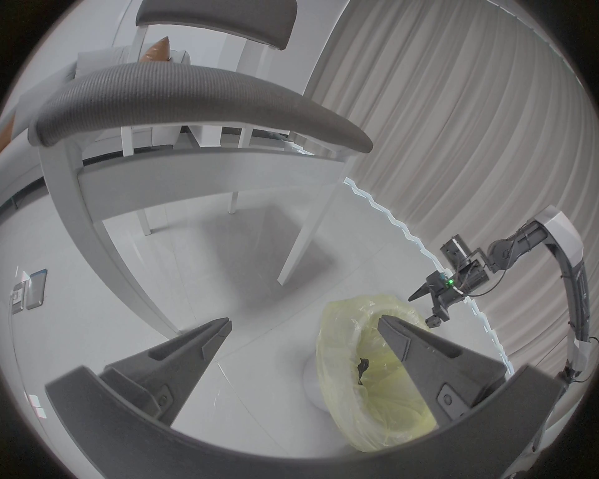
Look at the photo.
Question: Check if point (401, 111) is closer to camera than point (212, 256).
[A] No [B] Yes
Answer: A

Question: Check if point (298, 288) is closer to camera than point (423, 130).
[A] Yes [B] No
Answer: A

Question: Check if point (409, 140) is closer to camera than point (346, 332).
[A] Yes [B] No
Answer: B

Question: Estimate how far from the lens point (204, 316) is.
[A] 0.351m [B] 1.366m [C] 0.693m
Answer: A

